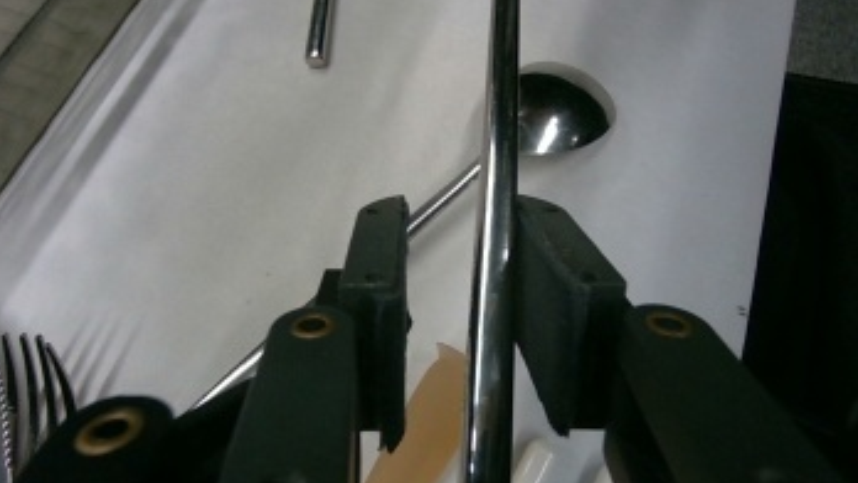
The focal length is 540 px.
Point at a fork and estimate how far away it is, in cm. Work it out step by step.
Location: (53, 383)
Edges: (8, 404), (75, 400)
Size in pixels = √((75 − 8)² + (404 − 400)²) = 67 px
Physical size ≈ 2.1 cm
Depth = focal length × physical size ÷ size in pixels = 540 × 2.1 ÷ 67 = 16.9 cm
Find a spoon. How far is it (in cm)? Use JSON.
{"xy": [565, 121], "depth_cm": 17.7}
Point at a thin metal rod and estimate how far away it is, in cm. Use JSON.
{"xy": [489, 393], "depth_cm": 8.1}
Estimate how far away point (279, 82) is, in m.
0.201
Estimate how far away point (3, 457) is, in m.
0.148
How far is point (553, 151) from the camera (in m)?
0.172
